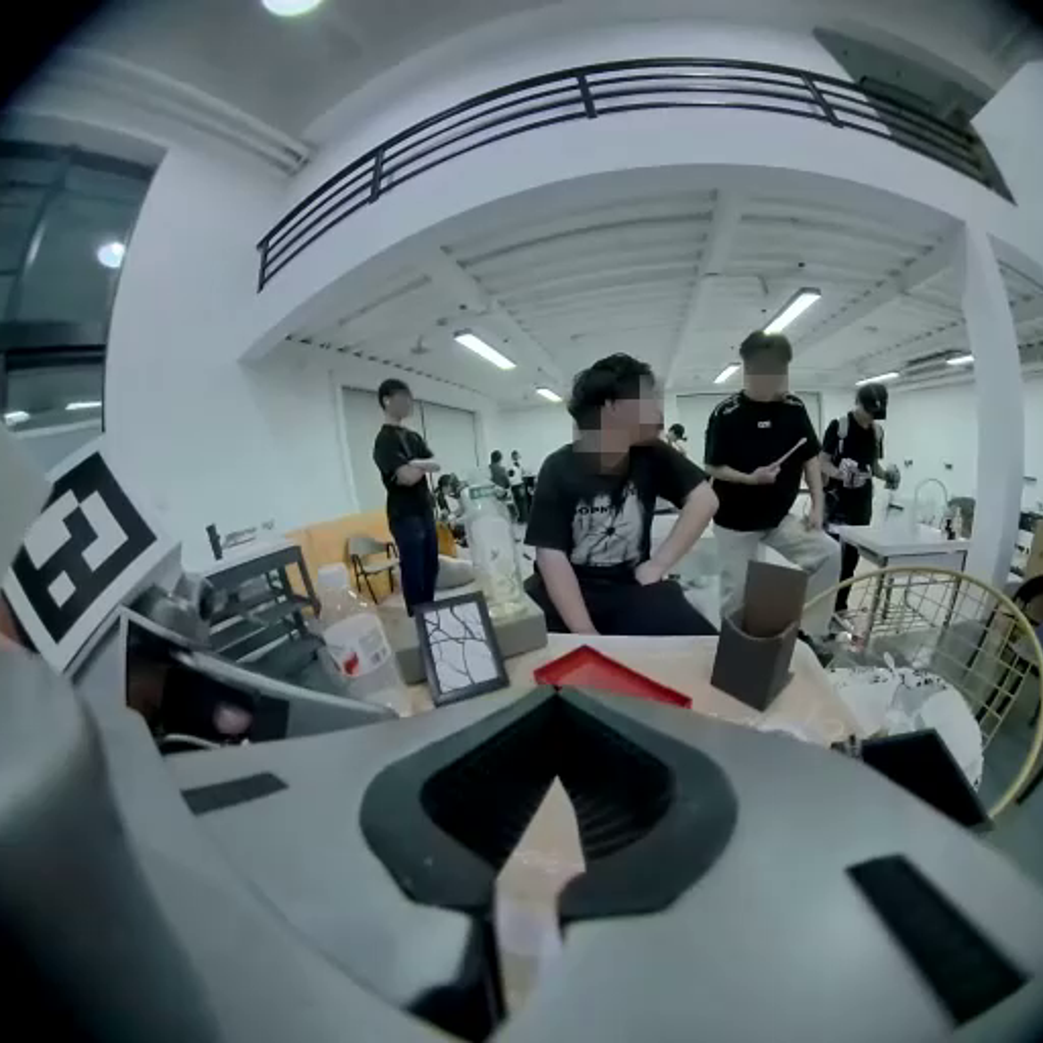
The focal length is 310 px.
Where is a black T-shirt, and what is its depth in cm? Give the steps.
Position in the image: (614, 520)
Edge pixels: (549, 459), (648, 530)
Span in the image = √((648 − 549)² + (530 − 459)²) = 122 px
True span ≈ 35.6 cm
Depth = focal length × true span ÷ span in the image = 310 × 35.6 ÷ 122 = 90.5 cm
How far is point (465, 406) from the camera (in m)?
4.472
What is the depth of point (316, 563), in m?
2.406
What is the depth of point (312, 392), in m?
2.384
